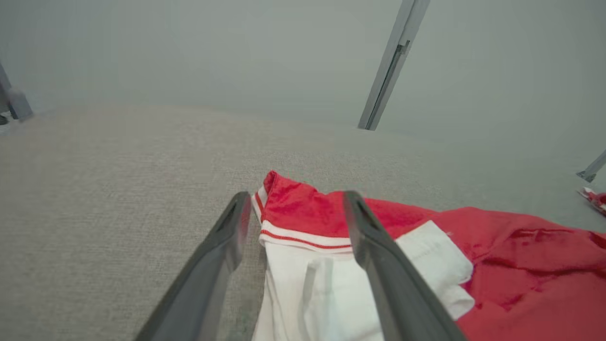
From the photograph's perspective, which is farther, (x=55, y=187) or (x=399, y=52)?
(x=399, y=52)

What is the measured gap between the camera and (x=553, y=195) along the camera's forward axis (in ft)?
1.24

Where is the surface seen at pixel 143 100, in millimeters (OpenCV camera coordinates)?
(-433, -191, 643)

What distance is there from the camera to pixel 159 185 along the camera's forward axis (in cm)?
22.3

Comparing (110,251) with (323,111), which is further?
(323,111)

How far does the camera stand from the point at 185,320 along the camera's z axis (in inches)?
2.10

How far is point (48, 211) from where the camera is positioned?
0.18 m

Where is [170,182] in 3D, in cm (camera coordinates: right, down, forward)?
(-12.8, 1.1, 22.9)

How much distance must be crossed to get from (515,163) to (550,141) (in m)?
0.63

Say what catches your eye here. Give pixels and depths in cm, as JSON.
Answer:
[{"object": "wall", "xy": [188, 55], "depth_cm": 59.8}]

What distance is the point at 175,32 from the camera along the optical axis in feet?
1.86

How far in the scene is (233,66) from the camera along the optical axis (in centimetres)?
62.2

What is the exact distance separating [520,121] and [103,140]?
1.12 metres

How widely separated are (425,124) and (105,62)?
0.93m

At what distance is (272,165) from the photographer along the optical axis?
0.28m

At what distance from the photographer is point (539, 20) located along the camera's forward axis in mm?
610

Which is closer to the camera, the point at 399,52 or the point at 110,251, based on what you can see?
the point at 110,251

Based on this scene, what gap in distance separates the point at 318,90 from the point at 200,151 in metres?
0.48
